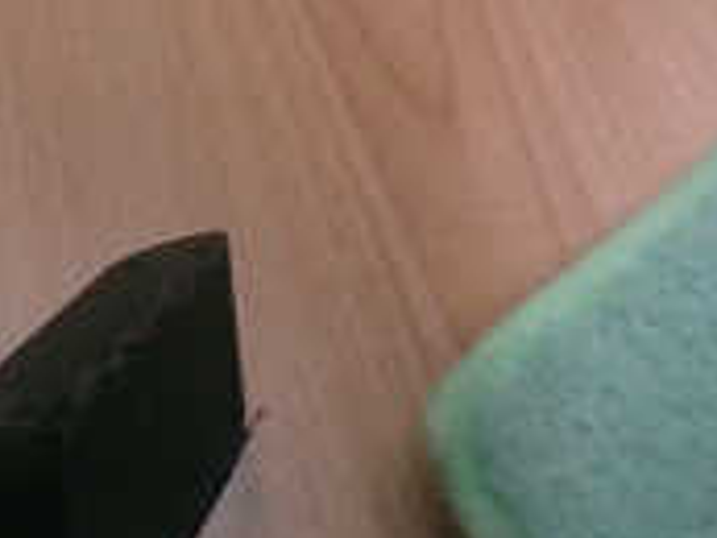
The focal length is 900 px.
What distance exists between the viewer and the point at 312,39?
0.152m

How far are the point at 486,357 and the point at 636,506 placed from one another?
1.10 inches

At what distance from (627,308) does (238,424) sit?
55 millimetres

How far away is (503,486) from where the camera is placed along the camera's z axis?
117mm

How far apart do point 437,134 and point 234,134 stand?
0.109ft

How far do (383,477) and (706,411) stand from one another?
0.143ft

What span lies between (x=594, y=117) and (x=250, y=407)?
0.216ft

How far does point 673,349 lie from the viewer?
0.117 metres

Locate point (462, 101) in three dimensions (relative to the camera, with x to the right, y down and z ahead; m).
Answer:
(0.017, -0.026, 0.140)

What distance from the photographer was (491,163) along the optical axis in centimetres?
13.5

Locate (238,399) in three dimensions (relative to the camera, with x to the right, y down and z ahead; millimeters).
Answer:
(-12, 14, 100)

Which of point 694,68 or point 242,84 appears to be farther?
point 242,84

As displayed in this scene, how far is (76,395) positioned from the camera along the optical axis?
0.069m

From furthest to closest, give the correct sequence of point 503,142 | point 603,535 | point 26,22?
point 26,22 → point 503,142 → point 603,535

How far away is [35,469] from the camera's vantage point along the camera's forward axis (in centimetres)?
6.7

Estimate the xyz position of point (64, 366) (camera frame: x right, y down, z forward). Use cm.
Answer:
(-2.2, 0.7, 7.3)

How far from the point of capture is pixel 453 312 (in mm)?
128

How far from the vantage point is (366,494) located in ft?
0.400

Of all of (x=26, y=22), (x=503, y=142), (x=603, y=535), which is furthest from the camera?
(x=26, y=22)

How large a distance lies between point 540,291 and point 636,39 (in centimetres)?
4.5

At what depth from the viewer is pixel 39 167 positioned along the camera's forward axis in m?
0.157

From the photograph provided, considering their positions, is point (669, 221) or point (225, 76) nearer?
point (669, 221)

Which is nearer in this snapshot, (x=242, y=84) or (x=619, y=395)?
(x=619, y=395)
